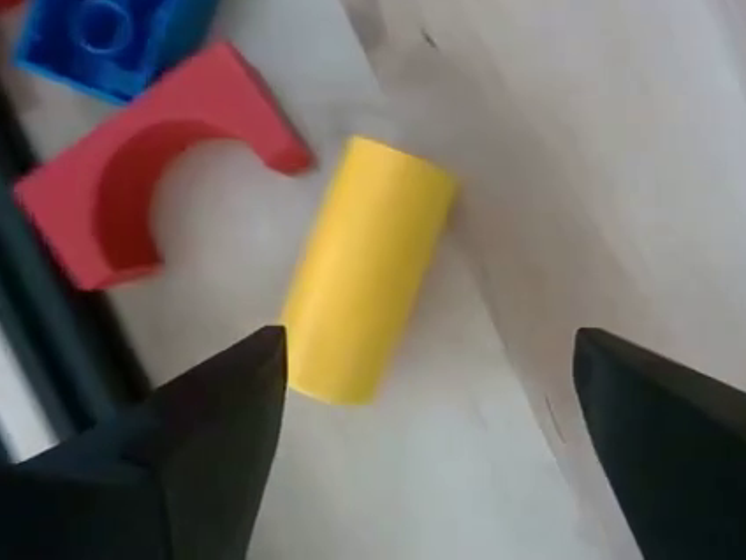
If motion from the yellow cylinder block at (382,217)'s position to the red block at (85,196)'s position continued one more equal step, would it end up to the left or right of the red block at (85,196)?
left
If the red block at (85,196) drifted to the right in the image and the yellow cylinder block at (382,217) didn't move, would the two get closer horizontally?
yes
